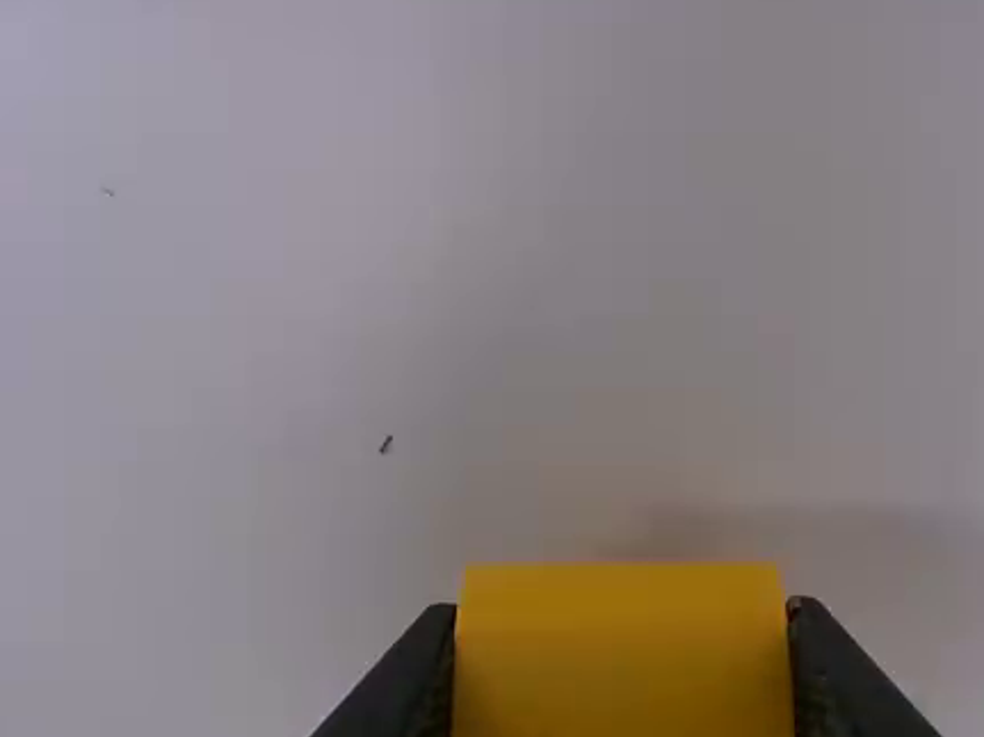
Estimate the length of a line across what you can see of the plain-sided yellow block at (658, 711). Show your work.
Actual size ≈ 3.0 cm
Edges: (455, 711), (791, 711)
Apparent size = 791 - 455 = 336 px
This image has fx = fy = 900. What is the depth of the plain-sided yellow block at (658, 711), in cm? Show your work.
Depth = focal length × actual size / apparent size = 900 × 3.0 / 336 = 8.0 cm
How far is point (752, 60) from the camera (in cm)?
9.9
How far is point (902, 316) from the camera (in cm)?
10.7
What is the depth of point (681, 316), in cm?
10.7
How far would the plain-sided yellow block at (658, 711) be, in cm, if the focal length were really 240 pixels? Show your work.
Depth = focal length × actual size / apparent size = 240 × 3.0 / 336 = 2.1 cm
